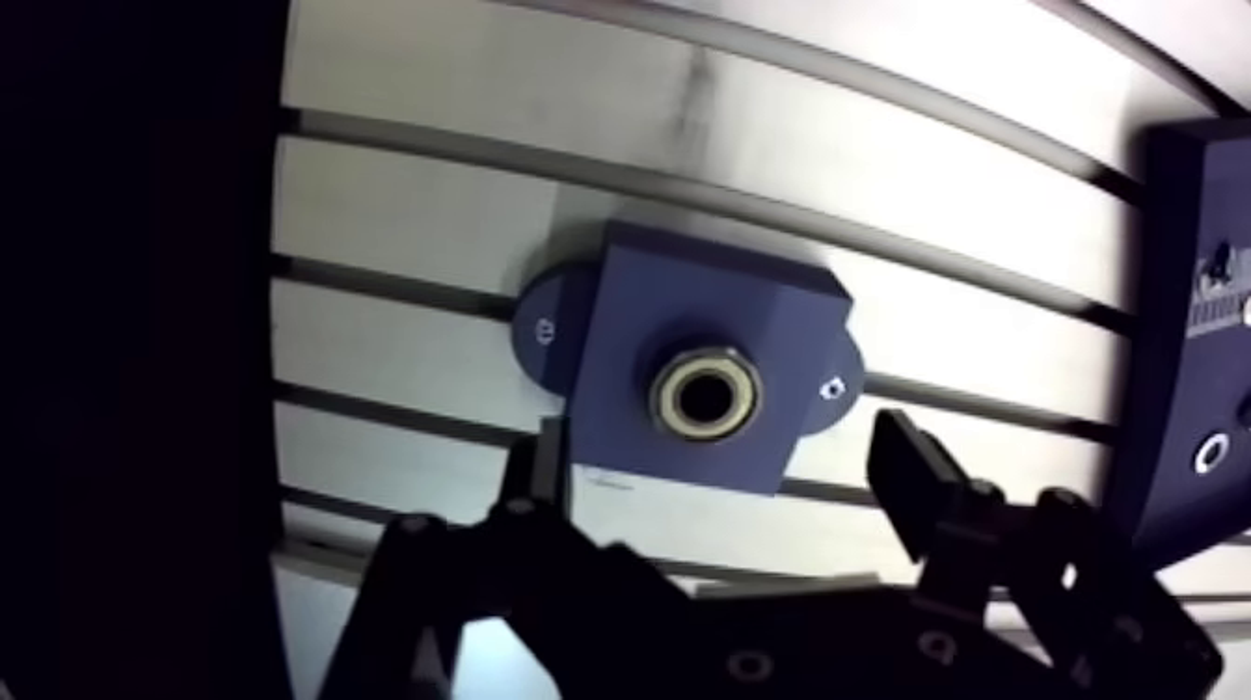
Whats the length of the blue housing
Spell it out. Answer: twelve centimetres
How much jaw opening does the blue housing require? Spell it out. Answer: eight centimetres
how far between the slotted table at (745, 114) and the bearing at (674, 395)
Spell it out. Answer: nine centimetres
